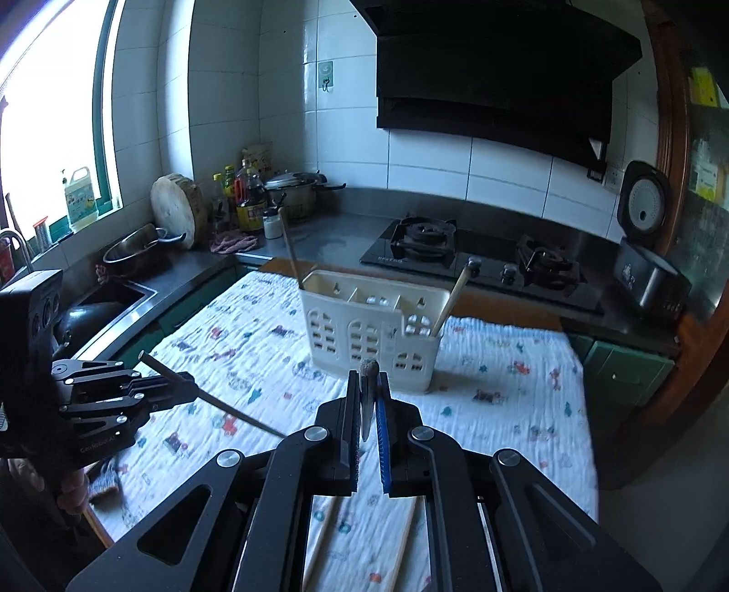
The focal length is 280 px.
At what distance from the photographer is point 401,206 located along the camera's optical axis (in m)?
1.089

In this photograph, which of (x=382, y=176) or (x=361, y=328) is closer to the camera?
(x=361, y=328)

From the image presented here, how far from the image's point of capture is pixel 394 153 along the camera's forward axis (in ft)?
3.278

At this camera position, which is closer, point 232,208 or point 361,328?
point 361,328

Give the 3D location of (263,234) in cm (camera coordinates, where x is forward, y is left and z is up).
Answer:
(97.5, 37.4, 28.1)

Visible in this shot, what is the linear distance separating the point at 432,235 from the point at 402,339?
60.2 cm

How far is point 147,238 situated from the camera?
750 mm

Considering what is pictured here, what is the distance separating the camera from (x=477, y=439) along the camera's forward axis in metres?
0.322

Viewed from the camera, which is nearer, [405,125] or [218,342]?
[218,342]

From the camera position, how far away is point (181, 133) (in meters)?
0.767

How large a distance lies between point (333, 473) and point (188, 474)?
33.8 centimetres

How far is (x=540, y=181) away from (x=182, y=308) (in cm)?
131.6

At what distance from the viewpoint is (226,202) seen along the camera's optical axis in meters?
0.941

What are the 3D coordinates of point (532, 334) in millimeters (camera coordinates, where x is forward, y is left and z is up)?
(495, -342, -50)

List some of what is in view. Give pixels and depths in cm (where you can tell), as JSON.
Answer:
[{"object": "chopstick", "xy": [368, 378], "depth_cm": 11.3}, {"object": "pot", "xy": [292, 191]}, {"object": "sink", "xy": [114, 296]}, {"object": "rice cooker", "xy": [647, 269]}, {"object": "gas hob", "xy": [479, 260], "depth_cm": 73.8}]

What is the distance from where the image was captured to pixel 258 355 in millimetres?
455

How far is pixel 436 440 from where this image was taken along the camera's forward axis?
0.074 m

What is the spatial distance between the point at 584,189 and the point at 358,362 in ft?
3.601
